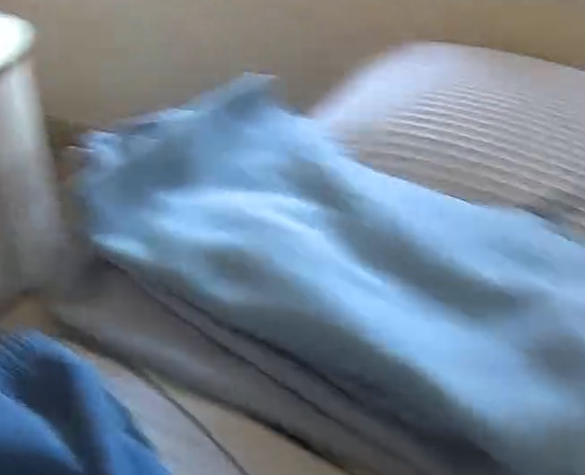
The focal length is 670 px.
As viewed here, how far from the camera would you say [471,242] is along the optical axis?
13.42 inches

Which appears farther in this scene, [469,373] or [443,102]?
[443,102]

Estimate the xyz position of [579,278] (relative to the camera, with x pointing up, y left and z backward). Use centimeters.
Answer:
(-1.6, -15.1, -32.7)

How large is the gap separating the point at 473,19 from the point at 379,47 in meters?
0.133

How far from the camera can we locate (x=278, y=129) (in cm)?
44.0

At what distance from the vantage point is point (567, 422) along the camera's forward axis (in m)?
0.248

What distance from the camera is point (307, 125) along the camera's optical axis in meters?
0.442

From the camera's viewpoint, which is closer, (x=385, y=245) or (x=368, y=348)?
(x=368, y=348)

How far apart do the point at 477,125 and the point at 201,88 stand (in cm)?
59.7

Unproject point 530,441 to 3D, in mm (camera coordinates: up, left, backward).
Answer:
(-76, -99, -248)

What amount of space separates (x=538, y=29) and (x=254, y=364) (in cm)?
52.4

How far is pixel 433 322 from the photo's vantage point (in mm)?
303

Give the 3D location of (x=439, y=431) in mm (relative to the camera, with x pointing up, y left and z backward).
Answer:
(-83, -68, -285)

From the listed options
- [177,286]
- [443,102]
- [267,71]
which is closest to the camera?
[177,286]

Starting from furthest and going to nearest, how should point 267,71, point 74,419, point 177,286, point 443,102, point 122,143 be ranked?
point 267,71
point 443,102
point 122,143
point 177,286
point 74,419

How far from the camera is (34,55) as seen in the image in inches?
44.36

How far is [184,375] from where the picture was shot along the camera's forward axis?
316mm

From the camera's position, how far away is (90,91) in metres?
1.107

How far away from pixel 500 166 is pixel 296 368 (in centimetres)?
21.2

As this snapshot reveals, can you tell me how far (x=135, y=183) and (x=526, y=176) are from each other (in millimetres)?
248

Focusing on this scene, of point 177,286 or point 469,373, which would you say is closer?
point 469,373

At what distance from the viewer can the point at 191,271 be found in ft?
1.085

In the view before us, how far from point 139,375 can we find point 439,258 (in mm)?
161
